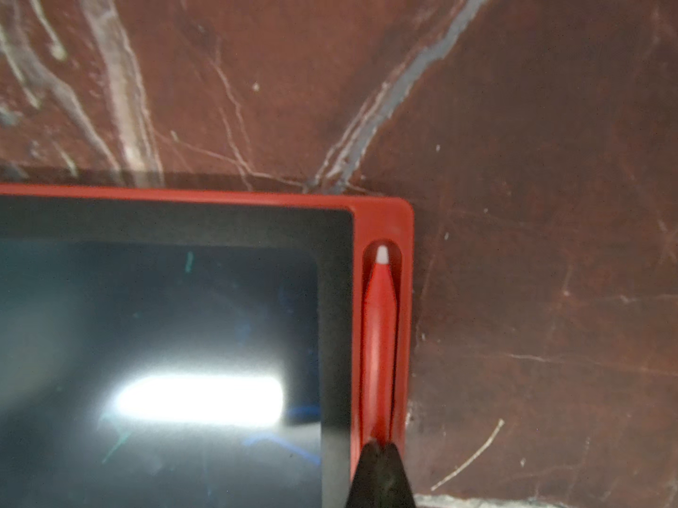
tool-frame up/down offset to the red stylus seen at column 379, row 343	35 mm up
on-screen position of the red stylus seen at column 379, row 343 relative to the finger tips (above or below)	above
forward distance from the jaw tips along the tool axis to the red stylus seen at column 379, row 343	6 mm
